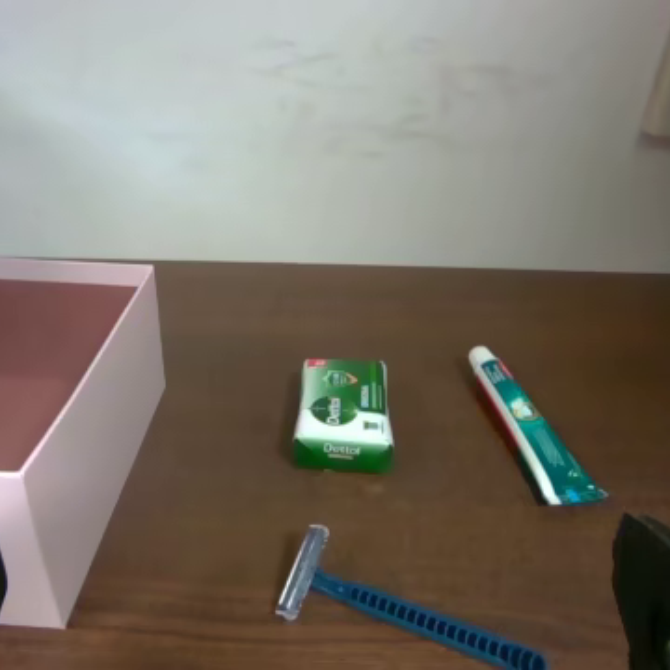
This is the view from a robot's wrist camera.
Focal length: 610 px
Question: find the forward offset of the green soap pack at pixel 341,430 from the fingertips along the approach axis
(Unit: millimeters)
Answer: about 221 millimetres

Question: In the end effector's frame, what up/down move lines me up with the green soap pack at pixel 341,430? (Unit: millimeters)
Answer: 124 millimetres down

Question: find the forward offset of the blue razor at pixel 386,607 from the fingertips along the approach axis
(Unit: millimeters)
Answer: about 124 millimetres

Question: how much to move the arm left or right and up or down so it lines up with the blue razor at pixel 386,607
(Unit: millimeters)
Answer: 41 millimetres right, 154 millimetres down

